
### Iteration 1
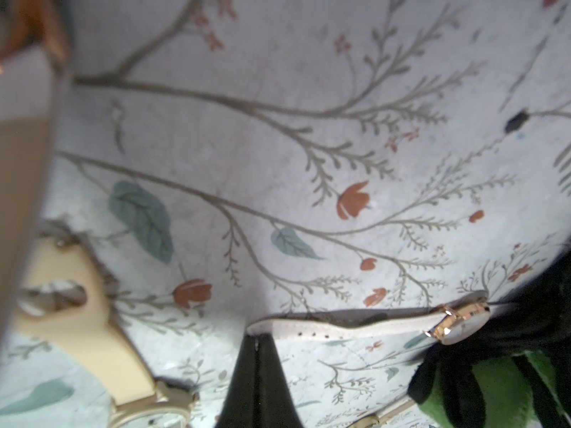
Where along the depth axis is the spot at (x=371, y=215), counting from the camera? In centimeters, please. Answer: 7.7 centimeters.
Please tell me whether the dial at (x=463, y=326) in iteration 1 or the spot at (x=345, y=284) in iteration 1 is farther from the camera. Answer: The dial at (x=463, y=326) in iteration 1.

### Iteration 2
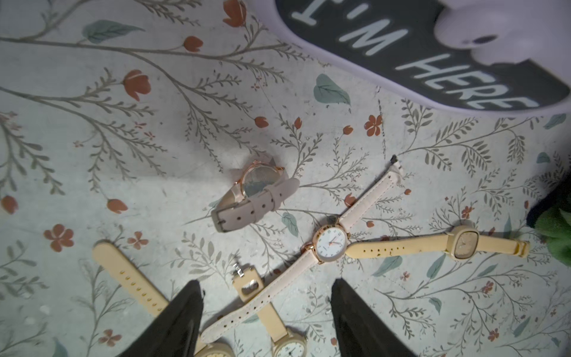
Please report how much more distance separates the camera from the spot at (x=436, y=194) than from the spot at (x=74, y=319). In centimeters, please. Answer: 4.4 centimeters.
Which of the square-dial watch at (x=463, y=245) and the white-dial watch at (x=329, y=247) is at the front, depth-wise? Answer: The white-dial watch.
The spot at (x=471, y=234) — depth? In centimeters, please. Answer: 19.3 centimeters.

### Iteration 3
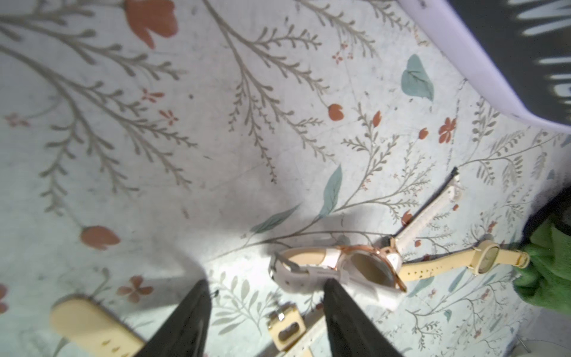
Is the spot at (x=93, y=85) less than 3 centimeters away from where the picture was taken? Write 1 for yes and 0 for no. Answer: 0
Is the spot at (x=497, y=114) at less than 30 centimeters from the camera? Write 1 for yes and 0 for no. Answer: 1
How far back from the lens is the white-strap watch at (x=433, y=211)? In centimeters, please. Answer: 14.0 centimeters.

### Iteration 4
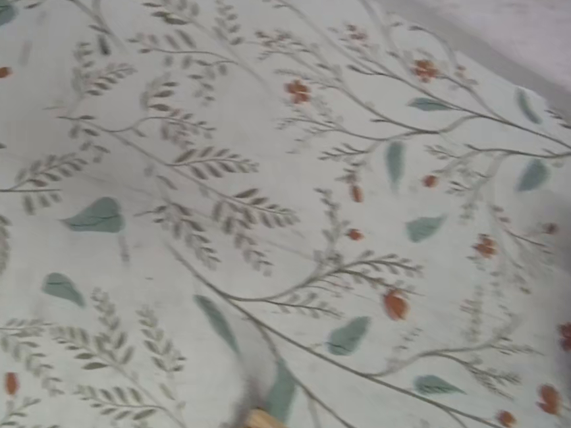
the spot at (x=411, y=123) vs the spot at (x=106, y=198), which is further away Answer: The spot at (x=411, y=123).
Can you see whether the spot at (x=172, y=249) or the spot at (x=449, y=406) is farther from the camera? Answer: The spot at (x=449, y=406).

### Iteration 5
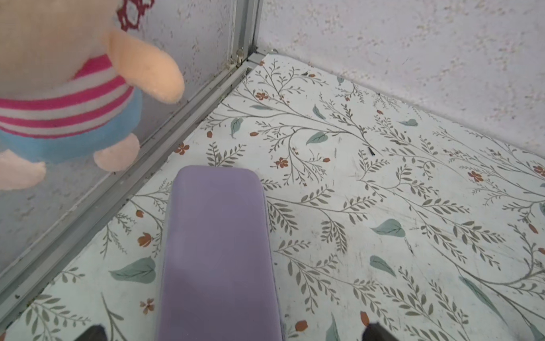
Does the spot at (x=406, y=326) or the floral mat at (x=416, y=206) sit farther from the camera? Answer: The floral mat at (x=416, y=206).
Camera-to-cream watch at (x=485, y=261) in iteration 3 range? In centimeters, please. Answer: 19.0 centimeters.
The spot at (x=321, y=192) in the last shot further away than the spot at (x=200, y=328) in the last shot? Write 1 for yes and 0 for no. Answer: 1
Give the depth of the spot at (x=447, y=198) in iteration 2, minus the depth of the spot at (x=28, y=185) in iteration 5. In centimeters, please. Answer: 3.8 centimeters.
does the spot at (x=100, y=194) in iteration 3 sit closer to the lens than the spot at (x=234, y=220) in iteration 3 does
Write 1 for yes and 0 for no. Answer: 1
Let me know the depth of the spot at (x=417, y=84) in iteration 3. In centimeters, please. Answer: 10.7 centimeters.
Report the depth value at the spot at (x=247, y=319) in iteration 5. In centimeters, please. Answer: 14.4 centimeters.
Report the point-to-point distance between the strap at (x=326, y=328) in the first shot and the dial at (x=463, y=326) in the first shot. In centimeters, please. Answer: 9.2 centimeters.
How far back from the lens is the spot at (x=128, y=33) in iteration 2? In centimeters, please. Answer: 11.3 centimeters.
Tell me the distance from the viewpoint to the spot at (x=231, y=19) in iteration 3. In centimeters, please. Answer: 6.9 centimeters.
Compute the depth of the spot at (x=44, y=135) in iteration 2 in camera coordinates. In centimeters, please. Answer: 11.5 centimeters.
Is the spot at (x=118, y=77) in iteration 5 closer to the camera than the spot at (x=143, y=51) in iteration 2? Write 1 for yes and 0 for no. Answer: 0
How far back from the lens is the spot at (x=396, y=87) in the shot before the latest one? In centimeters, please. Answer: 31.3 centimeters.
